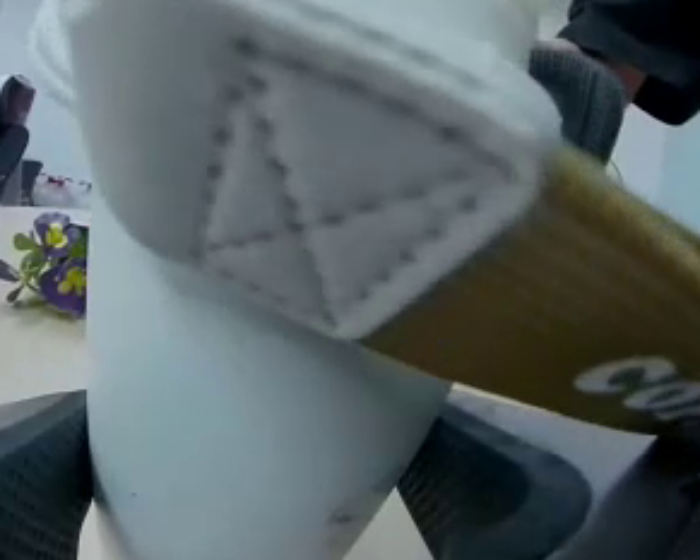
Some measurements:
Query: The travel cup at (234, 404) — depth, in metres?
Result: 0.048 m
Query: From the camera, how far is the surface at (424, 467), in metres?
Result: 0.082 m
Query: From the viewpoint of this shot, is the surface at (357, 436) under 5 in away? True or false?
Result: true
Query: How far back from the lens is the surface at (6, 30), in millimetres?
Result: 1912 mm
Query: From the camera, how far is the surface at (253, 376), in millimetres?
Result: 47 mm
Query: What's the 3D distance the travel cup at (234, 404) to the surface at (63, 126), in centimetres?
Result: 360.8 cm
